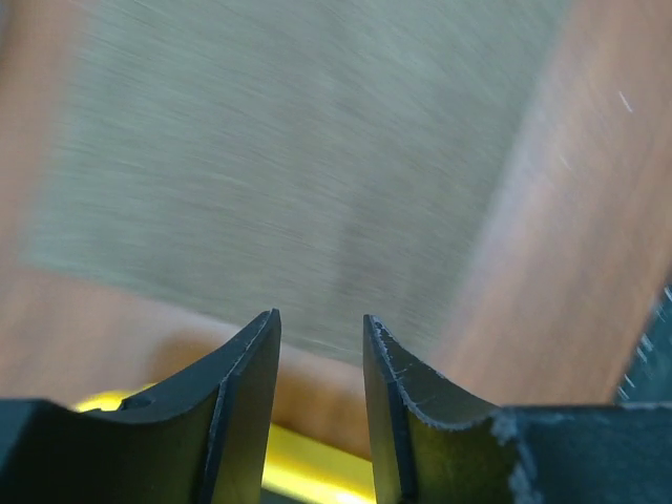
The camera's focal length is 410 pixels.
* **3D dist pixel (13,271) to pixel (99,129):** 101mm
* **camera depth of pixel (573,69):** 235mm
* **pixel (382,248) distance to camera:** 242mm
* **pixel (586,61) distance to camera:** 235mm
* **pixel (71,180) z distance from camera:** 239mm
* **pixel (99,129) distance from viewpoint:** 237mm
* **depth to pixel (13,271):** 243mm
